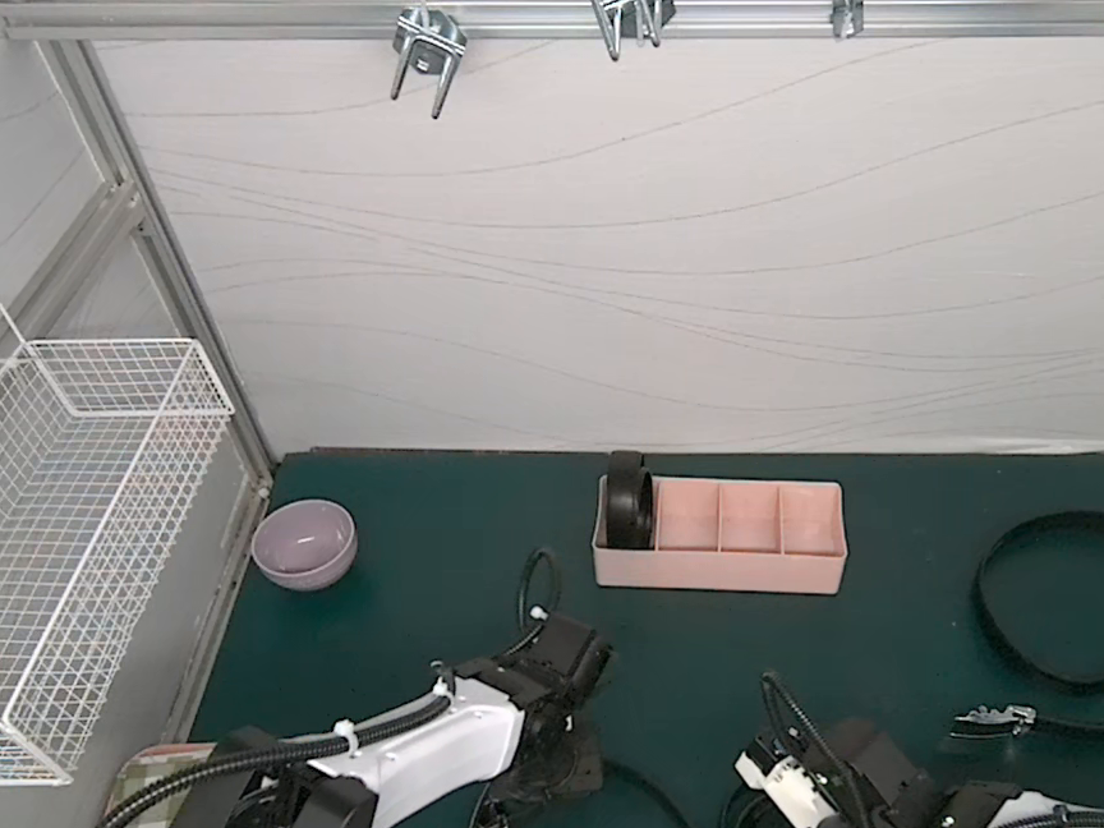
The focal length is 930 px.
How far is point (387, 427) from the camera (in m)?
1.225
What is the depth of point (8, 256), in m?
0.799
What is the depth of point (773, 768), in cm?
78.7
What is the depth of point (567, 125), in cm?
93.5
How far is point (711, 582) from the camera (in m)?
1.091
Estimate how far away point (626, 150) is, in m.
0.947
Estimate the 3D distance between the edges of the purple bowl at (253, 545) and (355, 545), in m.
0.123
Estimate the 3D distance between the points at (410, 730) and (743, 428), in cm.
75.7
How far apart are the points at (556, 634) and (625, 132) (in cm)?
51.8
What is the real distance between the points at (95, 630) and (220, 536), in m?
0.590
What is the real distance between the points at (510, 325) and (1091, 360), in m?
0.725
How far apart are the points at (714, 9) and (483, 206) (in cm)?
32.1
